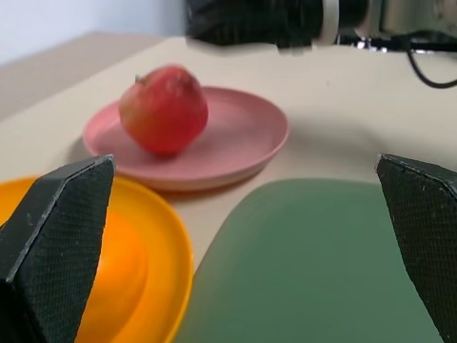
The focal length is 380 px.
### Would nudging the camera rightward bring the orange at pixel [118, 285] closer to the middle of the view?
no

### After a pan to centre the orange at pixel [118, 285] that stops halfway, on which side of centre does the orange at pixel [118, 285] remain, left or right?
left

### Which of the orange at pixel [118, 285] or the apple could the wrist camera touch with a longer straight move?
the apple

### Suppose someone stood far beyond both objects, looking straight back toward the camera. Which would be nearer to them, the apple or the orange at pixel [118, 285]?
the apple

